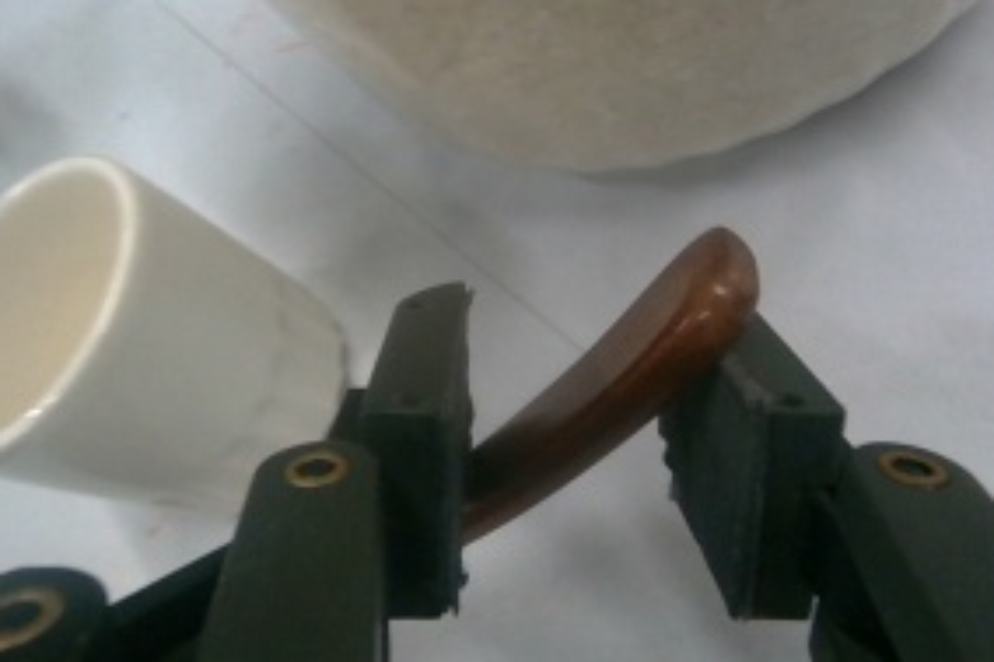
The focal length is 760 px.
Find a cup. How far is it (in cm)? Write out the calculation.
Location: (127, 359)
Endpoints: (49, 483), (210, 225)
Span in pixels = √((210 − 49)² + (483 − 225)²) = 304 px
Real span ≈ 5.7 cm
Depth = focal length × real span / span in pixels = 760 × 5.7 / 304 = 14.2 cm
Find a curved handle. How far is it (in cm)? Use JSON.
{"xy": [656, 348], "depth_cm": 8.5}
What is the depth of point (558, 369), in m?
0.163
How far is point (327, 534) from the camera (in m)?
0.063
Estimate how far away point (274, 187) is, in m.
0.234
